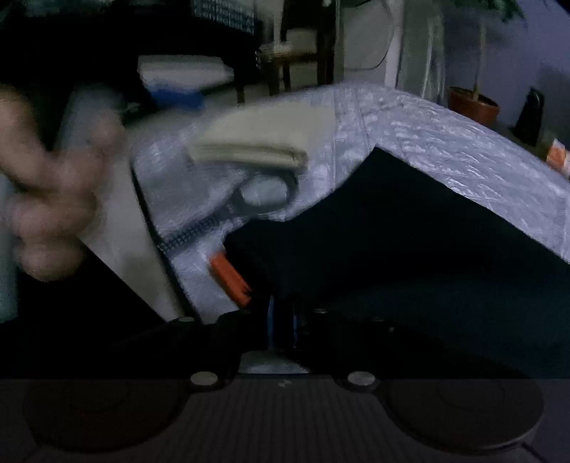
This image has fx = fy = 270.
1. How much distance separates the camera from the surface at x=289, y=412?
It's 4.6 centimeters away.
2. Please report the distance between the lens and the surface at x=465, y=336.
It's 14.6 centimeters away.
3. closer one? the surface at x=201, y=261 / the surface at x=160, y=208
The surface at x=201, y=261 is nearer the lens.
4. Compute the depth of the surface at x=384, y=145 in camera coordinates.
The surface at x=384, y=145 sits about 36.0 centimeters away.
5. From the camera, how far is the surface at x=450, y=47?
It's 89.0 centimeters away.
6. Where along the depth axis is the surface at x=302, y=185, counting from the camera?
It's roughly 29.5 centimeters from the lens.
